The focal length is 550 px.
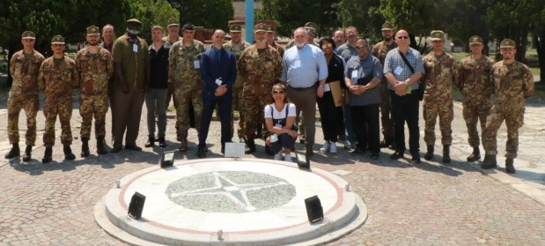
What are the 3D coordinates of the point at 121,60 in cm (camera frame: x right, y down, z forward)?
(-231, -96, 849)

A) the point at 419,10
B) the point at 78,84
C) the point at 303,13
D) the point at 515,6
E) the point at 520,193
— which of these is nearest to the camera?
the point at 520,193

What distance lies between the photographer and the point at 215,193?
610cm

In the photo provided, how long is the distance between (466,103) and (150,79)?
4984 millimetres

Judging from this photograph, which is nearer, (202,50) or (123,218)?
(123,218)

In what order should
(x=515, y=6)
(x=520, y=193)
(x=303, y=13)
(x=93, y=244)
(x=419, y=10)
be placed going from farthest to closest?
(x=303, y=13) > (x=419, y=10) > (x=515, y=6) > (x=520, y=193) > (x=93, y=244)

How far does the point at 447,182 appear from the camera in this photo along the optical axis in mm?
7223

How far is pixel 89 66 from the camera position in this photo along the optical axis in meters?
8.20

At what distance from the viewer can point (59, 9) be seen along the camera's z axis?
18635 mm

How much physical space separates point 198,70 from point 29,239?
420 cm

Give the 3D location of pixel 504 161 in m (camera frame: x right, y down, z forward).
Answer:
(3.55, 0.59, 8.46)

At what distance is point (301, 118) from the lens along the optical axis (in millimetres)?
9941

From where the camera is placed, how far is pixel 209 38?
20.7 m

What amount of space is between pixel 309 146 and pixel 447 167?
207 cm

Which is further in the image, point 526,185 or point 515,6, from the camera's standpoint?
point 515,6

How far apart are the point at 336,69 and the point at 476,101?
2.17 meters

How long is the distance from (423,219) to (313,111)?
308 centimetres

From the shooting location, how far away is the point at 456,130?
37.6 ft

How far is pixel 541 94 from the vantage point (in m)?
17.8

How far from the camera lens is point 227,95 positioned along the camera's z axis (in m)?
8.48

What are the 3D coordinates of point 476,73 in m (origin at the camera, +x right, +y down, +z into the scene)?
(3.02, -0.73, 8.21)

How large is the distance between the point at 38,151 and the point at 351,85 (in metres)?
5.15
